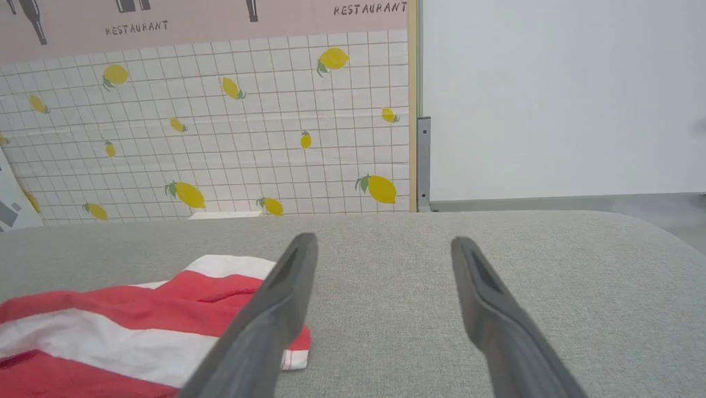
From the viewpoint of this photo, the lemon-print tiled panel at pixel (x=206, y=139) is 39.0in away.
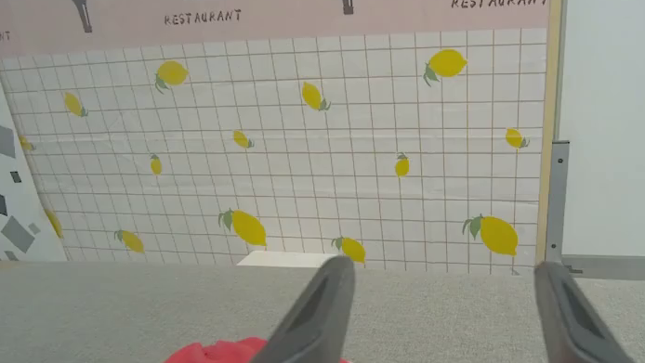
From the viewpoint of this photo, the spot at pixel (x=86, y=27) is 44.6in away.
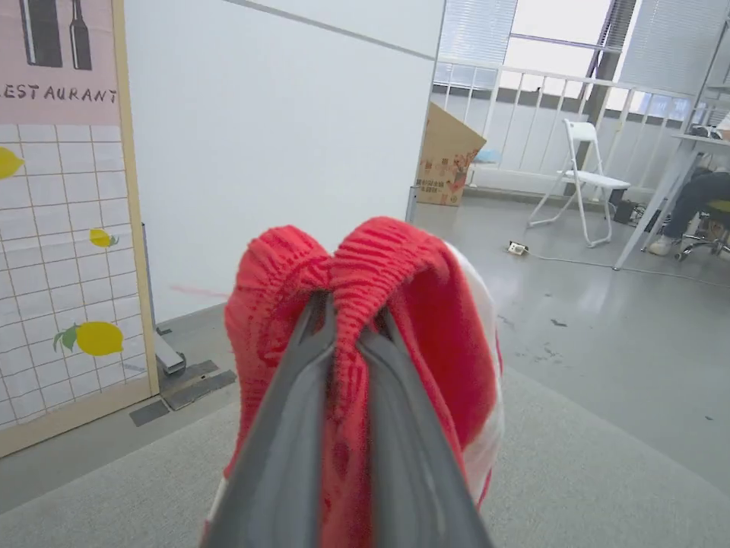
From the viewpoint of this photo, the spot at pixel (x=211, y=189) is 35.3in away.
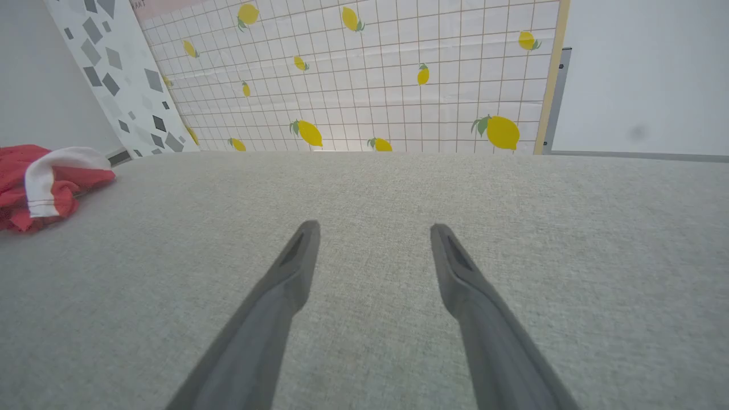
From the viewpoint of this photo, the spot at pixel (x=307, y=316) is 5.7in away.
